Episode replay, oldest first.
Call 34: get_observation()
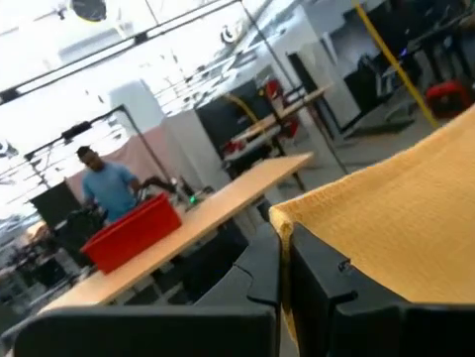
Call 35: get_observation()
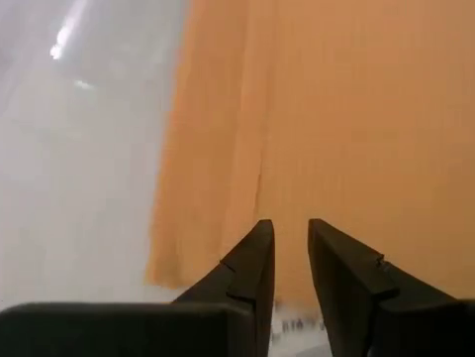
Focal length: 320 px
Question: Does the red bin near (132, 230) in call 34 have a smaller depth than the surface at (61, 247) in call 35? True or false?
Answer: false

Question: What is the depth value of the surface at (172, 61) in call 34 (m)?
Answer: approximately 3.54 m

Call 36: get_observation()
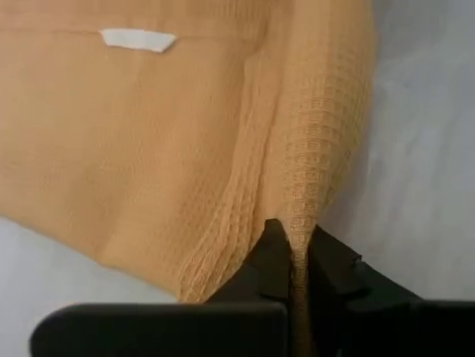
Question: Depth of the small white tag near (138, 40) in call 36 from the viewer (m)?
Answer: approximately 0.20 m

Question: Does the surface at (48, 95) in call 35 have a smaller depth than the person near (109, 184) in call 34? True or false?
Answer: true

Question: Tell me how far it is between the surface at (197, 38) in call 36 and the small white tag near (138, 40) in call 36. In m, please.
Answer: approximately 0.04 m

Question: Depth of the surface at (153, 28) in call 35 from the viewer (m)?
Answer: approximately 0.19 m

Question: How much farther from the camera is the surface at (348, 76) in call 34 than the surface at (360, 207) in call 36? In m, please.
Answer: 4.08 m

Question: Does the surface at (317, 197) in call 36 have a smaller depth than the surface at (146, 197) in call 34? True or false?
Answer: true

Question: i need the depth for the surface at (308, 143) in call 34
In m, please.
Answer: approximately 4.26 m

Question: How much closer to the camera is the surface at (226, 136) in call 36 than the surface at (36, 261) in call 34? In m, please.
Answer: 3.13 m

